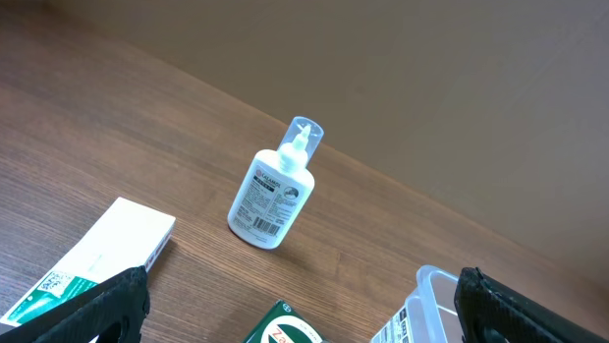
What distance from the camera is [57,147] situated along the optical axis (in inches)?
12.55

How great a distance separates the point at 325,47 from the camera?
21.66 inches

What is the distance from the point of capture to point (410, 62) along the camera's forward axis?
541mm

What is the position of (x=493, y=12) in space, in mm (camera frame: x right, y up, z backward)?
(293, 246, -488)

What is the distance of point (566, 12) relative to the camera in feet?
1.556

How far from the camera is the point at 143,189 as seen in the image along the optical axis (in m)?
0.329

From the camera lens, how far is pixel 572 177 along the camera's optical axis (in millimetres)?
589

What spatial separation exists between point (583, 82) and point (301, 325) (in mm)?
592

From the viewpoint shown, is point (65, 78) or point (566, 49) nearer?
point (65, 78)

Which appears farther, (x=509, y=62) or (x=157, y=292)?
(x=509, y=62)

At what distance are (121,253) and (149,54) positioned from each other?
488mm

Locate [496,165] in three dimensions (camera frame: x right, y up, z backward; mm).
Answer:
(365, 11, -602)

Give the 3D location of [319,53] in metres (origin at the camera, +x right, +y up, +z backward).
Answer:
(0.027, 0.206, -0.556)

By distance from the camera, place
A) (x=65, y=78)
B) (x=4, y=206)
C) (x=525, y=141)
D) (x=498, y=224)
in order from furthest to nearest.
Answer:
(x=498, y=224) → (x=525, y=141) → (x=65, y=78) → (x=4, y=206)

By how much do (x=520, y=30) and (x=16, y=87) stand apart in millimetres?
692

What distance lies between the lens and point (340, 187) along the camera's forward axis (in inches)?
20.50

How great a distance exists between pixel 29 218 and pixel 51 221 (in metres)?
0.014

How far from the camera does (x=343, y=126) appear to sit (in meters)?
0.611

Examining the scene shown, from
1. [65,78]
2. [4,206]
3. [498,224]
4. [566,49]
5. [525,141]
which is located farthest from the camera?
[498,224]

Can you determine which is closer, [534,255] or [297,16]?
[297,16]

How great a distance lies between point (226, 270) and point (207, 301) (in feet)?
0.120

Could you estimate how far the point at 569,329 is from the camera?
6.0 cm

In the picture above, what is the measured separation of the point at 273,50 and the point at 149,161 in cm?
31.1
